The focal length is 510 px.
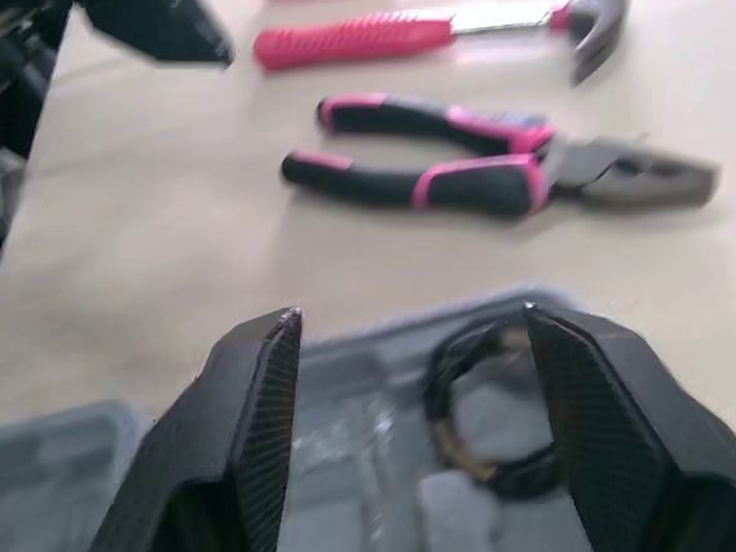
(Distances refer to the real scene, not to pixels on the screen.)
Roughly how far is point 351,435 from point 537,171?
0.110m

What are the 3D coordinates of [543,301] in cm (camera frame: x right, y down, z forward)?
(5.5, 0.8, 15.8)

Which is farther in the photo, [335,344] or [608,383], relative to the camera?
[335,344]

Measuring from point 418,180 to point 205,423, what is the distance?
0.140 m

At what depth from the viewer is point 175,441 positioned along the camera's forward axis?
0.063 m

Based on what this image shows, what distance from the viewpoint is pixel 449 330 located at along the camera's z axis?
158 millimetres

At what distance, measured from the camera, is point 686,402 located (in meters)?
0.065

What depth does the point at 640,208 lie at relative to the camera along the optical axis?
0.176m

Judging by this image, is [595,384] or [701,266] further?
[701,266]

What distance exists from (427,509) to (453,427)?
23mm

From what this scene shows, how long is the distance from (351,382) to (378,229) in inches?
2.49

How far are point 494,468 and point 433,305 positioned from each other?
5.6 cm

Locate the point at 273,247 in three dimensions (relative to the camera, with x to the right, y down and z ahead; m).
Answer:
(-0.037, -0.011, 0.199)

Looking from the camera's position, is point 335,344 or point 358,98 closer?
point 335,344

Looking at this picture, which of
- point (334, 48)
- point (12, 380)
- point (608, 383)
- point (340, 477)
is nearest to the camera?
point (608, 383)

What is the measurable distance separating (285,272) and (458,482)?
0.097 m

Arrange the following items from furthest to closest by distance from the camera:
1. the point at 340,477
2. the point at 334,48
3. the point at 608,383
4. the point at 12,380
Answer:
the point at 334,48, the point at 12,380, the point at 340,477, the point at 608,383

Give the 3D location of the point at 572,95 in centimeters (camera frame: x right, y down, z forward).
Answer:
(8.6, -7.6, 21.2)

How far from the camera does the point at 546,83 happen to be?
220mm

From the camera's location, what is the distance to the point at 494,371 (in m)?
0.152

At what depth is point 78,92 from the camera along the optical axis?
294 mm

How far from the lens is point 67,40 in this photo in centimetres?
33.6

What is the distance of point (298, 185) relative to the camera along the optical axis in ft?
0.683
